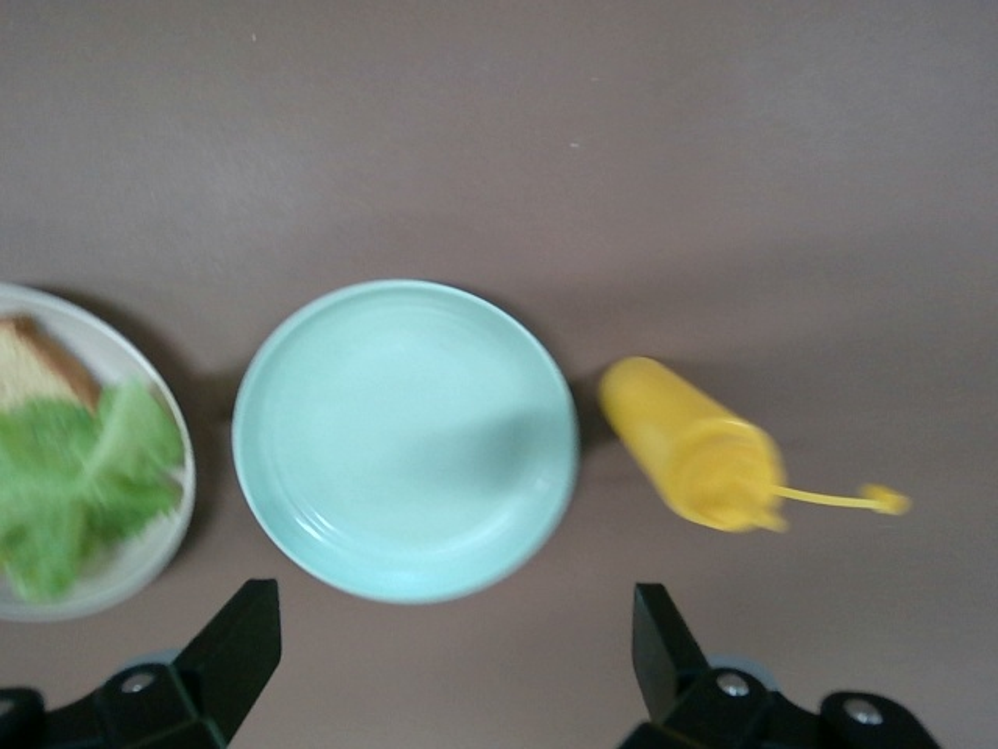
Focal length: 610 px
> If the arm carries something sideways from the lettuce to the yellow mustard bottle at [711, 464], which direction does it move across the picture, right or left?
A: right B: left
A
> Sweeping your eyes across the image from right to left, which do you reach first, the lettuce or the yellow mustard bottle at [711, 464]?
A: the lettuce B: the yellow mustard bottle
B
